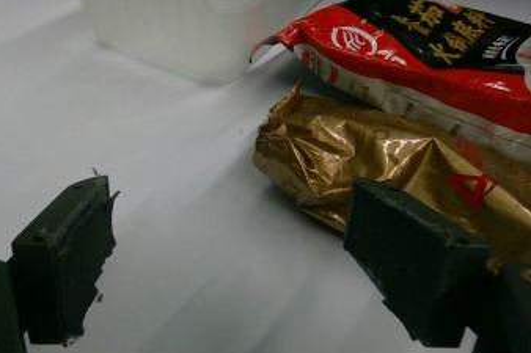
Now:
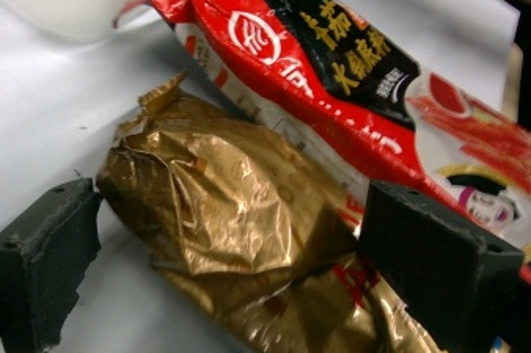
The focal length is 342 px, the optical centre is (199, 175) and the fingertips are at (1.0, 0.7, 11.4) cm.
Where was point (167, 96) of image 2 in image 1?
[291, 102]
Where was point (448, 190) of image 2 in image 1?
out of view
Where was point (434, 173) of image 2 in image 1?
out of view
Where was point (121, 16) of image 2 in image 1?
[253, 53]
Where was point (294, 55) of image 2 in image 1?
[390, 46]
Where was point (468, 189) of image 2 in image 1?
out of view
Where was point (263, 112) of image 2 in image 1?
[371, 89]
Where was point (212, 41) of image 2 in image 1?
[321, 49]
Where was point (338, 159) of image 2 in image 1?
[444, 107]
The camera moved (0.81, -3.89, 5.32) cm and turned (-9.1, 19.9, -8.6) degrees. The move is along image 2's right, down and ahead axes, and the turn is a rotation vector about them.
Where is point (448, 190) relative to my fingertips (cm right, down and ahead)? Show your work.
Same point in image 1: out of view, so can't triangulate
Depth ≈ 11.9 cm
Right of the camera = (x - centre x) * depth / focal length = (448 - 199) * 11.9 / 342 = 8.7 cm
Down from the camera = (y - centre y) * depth / focal length = (190 - 175) * 11.9 / 342 = 0.5 cm
Offset = (right, down, depth) - fingertips = (8.7, 0.5, 11.9) - (1.0, 0.7, 11.4) = (7.7, -0.2, 0.5) cm
Between the fingers? no
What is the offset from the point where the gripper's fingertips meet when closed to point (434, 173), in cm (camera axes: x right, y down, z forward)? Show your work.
Same point in image 1: out of view, so can't triangulate
Depth ≈ 12.1 cm
Right of the camera = (x - centre x) * depth / focal length = (434 - 199) * 12.1 / 342 = 8.3 cm
Down from the camera = (y - centre y) * depth / focal length = (173 - 175) * 12.1 / 342 = -0.1 cm
Offset = (right, down, depth) - fingertips = (8.3, -0.1, 12.1) - (1.0, 0.7, 11.4) = (7.3, -0.8, 0.7) cm
Between the fingers? no
